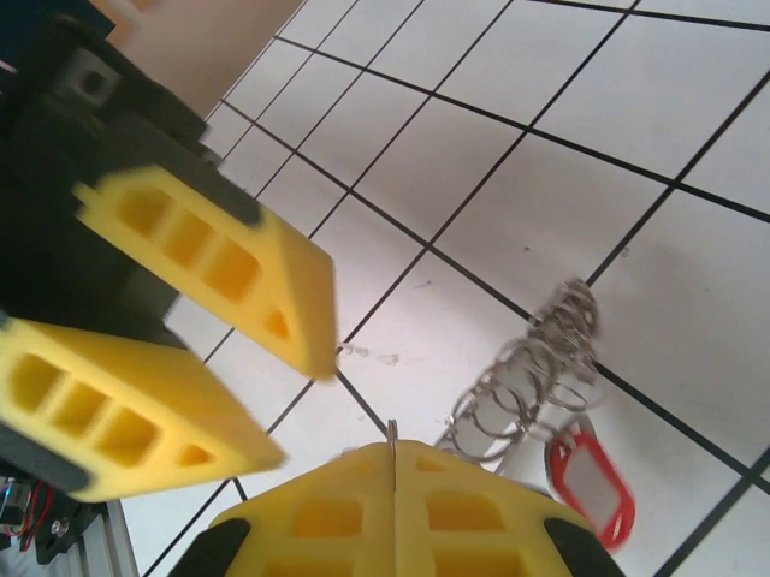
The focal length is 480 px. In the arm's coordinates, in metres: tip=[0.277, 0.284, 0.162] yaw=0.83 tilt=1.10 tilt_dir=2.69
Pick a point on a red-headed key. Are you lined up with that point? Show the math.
Red-headed key: pixel (590, 483)
Going straight down, the gripper lands at: (567, 530)
Gap right in the image ≈ 0.014 m
Gap up in the image ≈ 0.017 m
Image right, in the arm's axes = (cos(yaw), sin(yaw)) = (cos(0.83), sin(0.83)) = (0.675, 0.738)
Image up, in the arm's axes = (-sin(yaw), cos(yaw)) = (-0.738, 0.675)
Move = gap right × image right + gap up × image up = 0.014 × (0.675, 0.738) + 0.017 × (-0.738, 0.675) = (-0.003, 0.022) m
Target = tip + move = (0.277, 0.284) + (-0.003, 0.022) = (0.274, 0.306) m
Length of the move = √((-0.003)² + 0.022²) = 0.022 m
Lined up (within 0.02 m)? 0.022 ≥ 0.02, so no
